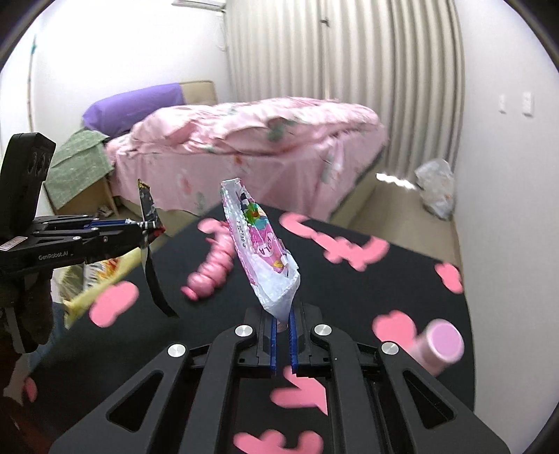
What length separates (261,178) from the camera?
1.813 ft

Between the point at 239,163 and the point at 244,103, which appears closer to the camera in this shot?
the point at 239,163

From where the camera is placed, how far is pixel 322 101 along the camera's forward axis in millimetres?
1527

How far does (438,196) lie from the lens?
1.303 metres

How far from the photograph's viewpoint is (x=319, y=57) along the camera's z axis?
1.669 meters

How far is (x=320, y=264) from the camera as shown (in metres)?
0.329

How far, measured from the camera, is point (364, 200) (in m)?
1.462

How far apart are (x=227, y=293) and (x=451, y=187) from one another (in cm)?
173.5

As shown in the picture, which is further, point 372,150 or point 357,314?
point 372,150

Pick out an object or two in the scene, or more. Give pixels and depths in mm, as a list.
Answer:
- crinkly pink printed plastic packet (263, 255): 112 mm
- black pink-spotted counter (384, 283): 301 mm

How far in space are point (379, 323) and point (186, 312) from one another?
0.249 m

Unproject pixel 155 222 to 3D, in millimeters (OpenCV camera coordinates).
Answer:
(-122, -12, 188)

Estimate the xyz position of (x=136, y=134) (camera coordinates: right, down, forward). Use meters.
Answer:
(-0.762, -0.532, 0.871)

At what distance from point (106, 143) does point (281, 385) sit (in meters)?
1.975

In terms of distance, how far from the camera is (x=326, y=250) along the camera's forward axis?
35.8 centimetres

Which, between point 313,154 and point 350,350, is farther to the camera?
point 313,154

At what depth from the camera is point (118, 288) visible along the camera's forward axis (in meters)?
0.253

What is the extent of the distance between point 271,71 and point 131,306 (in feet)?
8.897
